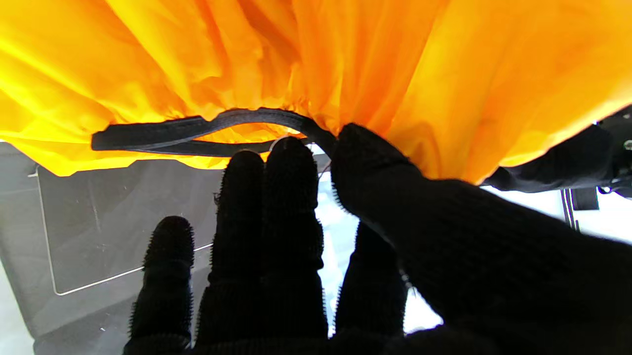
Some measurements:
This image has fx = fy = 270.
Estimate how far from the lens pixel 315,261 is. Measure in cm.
About 8.9 cm.

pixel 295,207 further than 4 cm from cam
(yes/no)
Yes.

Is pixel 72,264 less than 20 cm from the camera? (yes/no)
No.

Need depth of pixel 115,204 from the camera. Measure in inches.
About 17.7 in.

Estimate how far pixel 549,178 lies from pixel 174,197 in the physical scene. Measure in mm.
That's roughly 551 mm.

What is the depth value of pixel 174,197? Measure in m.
Maybe 0.512 m.

